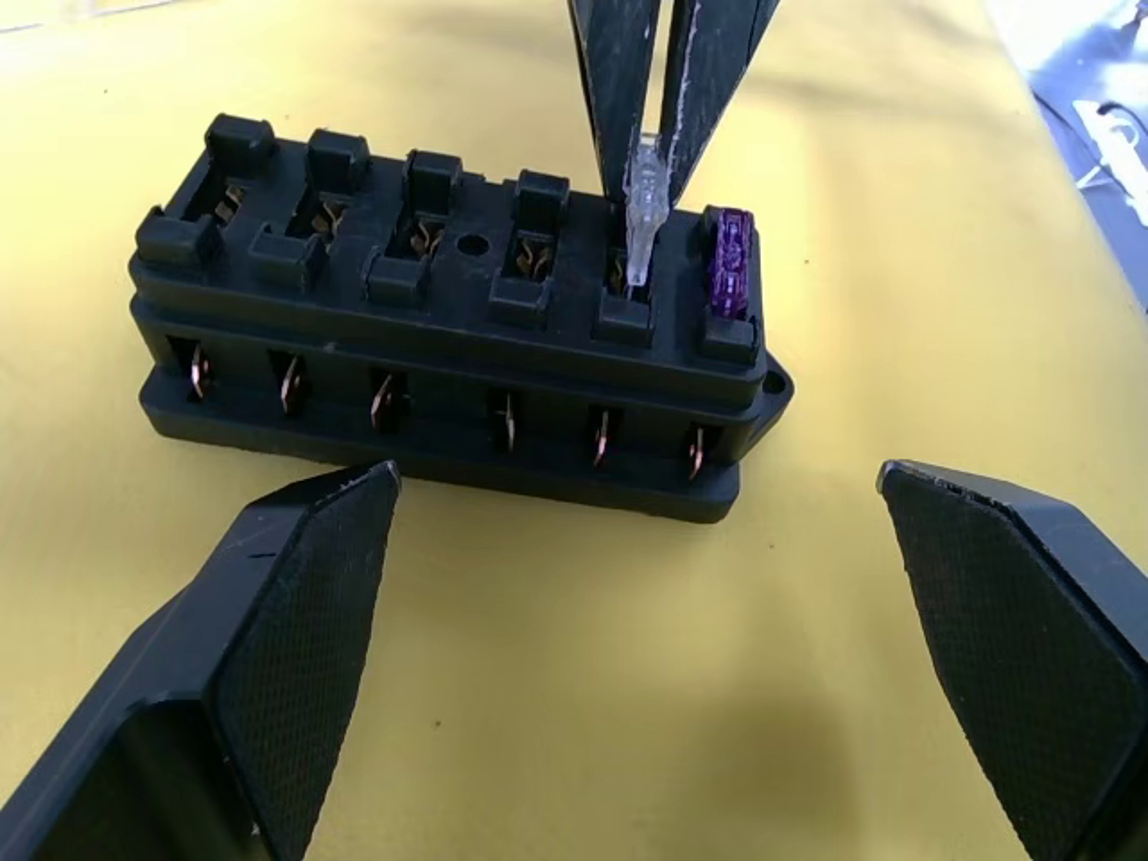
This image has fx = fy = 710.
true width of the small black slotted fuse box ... 4.8cm
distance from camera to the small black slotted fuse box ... 9.5cm
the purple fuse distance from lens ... 10.5cm
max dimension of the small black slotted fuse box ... 10.1cm
